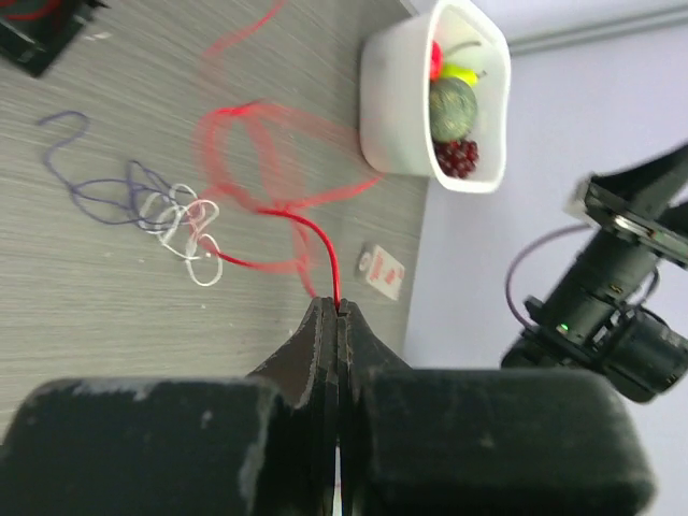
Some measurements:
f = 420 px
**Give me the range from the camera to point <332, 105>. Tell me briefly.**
Somewhere near 648 millimetres.

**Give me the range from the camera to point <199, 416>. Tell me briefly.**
Somewhere near 32 millimetres.

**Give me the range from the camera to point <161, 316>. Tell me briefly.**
Somewhere near 461 millimetres.

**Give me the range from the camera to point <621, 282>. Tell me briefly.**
Somewhere near 365 millimetres.

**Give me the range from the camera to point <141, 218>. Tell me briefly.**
Somewhere near 432 millimetres.

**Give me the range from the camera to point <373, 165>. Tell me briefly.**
Somewhere near 719 millimetres.

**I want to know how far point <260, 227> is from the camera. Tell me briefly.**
559 millimetres from the camera.

